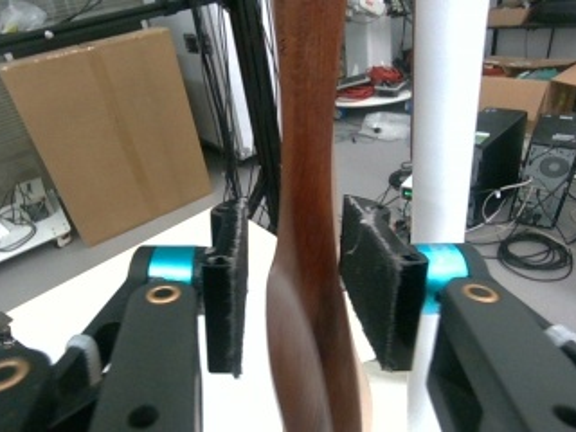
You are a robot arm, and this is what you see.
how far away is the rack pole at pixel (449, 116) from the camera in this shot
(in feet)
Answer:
0.4
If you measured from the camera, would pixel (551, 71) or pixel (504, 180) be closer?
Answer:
pixel (504, 180)
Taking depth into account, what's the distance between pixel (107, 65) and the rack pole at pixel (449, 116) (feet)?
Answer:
6.0
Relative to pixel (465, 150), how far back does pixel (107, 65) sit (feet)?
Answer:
4.9
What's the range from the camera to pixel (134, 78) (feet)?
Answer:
5.7
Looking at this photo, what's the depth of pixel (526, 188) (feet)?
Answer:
5.0
